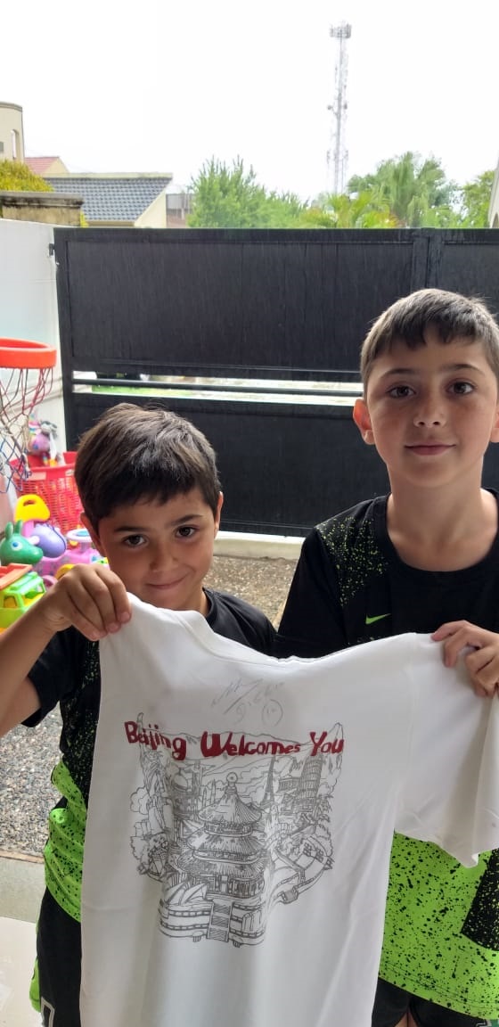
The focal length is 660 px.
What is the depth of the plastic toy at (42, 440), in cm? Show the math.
Opposite edges: (44, 421), (44, 464)
Physical size ≈ 21.1 cm
Size in the image = 464 - 421 = 43 px
Depth = focal length × physical size / size in the image = 660 × 21.1 / 43 = 323.9 cm
